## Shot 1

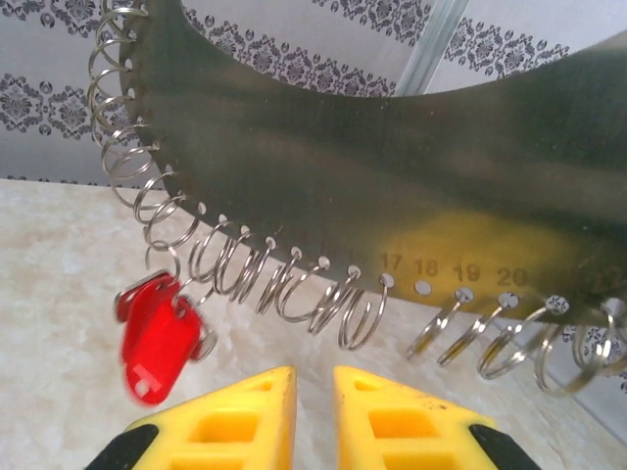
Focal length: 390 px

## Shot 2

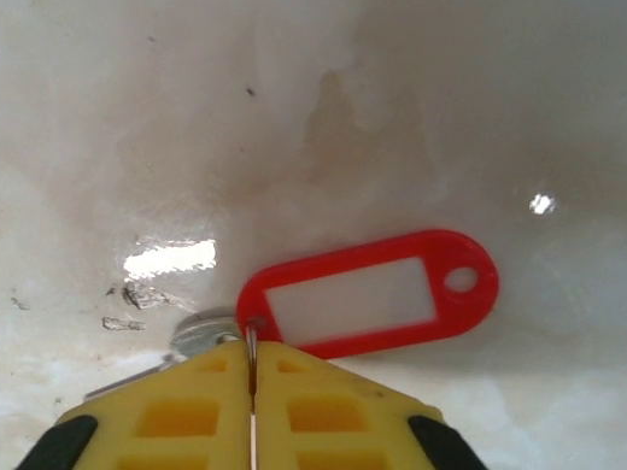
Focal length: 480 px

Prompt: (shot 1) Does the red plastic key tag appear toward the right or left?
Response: left

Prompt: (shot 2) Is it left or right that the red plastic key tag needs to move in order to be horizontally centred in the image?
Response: left

